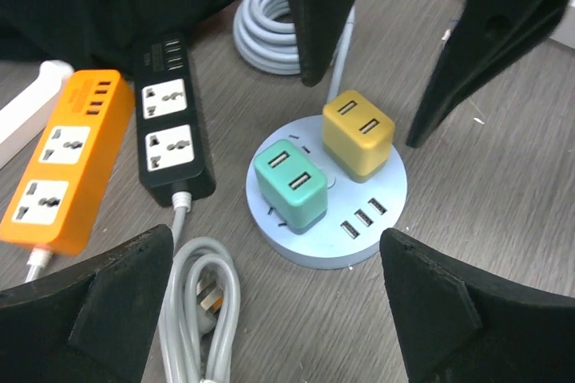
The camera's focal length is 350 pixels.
[request] Which way is the socket at (43, 195), left or right of the gripper jaws?
[reply] left
[request] After going 5 inches forward, am I still short of the socket at (43, 195)?
[reply] no
[request] lateral offset of the yellow two-port plug at (358, 129) from the gripper fingers? Round it.
[reply] right 2 inches
[request] Tell me how much farther the gripper must advance to line up with the yellow two-port plug at (358, 129). Round it.
[reply] around 3 inches
